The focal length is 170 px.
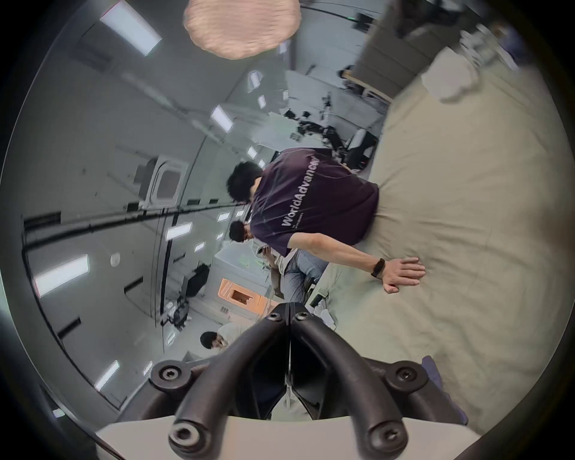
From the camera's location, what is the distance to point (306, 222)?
57.8 centimetres

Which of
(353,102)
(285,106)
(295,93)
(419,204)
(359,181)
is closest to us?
(419,204)

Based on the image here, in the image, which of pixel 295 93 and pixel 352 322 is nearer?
pixel 352 322

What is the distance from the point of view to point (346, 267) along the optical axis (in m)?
0.72

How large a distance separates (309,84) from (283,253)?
2.85 meters

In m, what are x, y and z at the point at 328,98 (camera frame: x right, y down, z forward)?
(0.689, -2.266, 2.303)

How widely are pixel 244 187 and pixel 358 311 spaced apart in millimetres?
644

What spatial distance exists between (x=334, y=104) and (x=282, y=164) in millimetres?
2889

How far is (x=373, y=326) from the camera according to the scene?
387 millimetres

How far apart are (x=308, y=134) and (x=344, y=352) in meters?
3.04

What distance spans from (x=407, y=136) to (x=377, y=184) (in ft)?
0.87

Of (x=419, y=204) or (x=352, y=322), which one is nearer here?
(x=419, y=204)

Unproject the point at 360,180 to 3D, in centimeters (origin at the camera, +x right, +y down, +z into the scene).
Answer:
(30.4, -21.0, 65.7)

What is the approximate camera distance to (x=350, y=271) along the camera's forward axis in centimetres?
67.3

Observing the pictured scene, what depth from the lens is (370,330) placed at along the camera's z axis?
1.272ft

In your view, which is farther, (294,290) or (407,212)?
(294,290)

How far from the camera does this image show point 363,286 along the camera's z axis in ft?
1.74

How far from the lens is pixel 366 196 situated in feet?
2.12

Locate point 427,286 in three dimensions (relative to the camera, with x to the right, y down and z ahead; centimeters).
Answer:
(30.3, 12.2, 27.3)

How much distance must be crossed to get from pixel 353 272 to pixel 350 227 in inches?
7.16

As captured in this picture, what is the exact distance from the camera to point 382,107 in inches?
79.22

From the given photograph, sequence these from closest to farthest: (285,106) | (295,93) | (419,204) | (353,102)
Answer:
(419,204) → (353,102) → (295,93) → (285,106)

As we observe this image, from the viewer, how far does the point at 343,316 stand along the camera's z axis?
1.837ft
